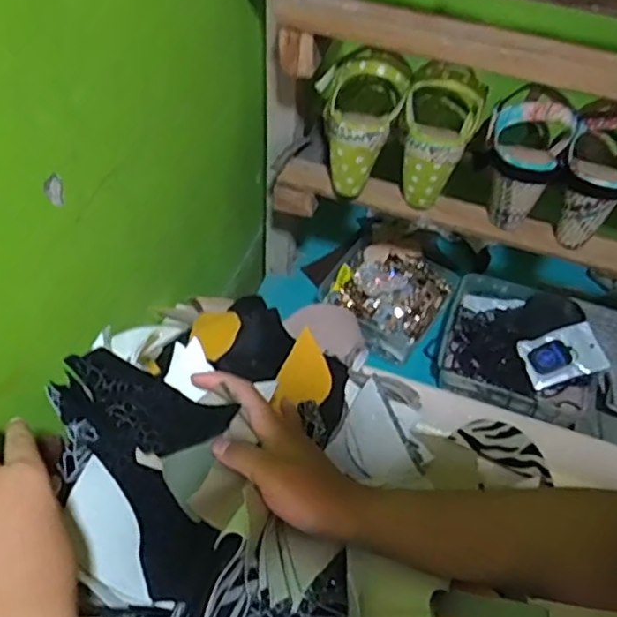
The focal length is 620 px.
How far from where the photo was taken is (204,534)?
0.401 m

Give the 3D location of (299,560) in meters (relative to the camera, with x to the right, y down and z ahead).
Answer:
(-0.006, 0.162, 0.392)

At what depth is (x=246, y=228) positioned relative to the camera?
96.4 centimetres

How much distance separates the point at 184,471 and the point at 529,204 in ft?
1.495

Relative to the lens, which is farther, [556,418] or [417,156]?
[556,418]

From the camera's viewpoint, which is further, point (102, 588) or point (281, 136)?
point (281, 136)

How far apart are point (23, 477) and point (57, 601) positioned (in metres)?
0.072

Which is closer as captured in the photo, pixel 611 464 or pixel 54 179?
pixel 54 179

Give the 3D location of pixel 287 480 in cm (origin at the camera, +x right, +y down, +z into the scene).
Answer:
(-1.3, 10.8, 38.5)

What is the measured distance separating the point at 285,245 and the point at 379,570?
1.995 ft

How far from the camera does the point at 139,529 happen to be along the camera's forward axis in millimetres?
432

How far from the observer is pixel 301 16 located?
60.9 cm

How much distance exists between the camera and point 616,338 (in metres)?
0.832

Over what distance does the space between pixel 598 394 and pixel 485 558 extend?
1.534ft

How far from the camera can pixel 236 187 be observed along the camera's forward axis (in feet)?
2.902

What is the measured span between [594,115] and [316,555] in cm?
49.7

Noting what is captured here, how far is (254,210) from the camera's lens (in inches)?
37.61

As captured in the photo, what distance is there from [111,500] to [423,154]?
1.458ft

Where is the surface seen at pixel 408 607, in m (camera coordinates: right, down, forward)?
(0.062, 0.187, 0.381)

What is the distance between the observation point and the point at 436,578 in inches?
16.06

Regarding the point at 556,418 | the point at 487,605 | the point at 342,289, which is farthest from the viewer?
the point at 342,289

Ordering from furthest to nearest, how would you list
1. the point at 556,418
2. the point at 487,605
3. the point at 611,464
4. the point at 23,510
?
the point at 556,418 → the point at 611,464 → the point at 487,605 → the point at 23,510

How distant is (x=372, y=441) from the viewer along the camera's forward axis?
575mm
